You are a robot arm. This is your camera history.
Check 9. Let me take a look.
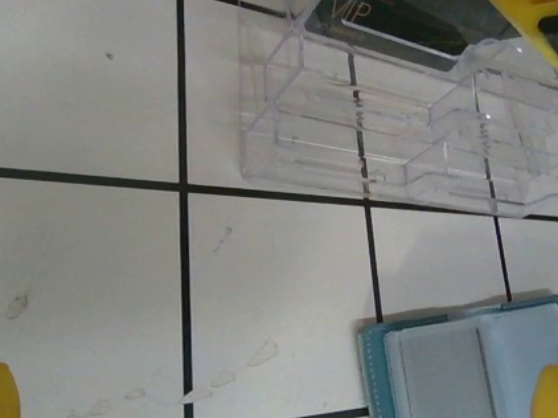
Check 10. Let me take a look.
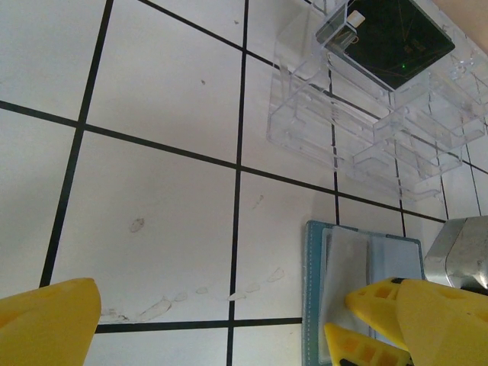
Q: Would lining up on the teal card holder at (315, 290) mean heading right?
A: Yes
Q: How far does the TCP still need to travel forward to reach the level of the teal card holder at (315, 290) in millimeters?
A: 92mm
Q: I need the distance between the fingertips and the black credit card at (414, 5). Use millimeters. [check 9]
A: 163mm
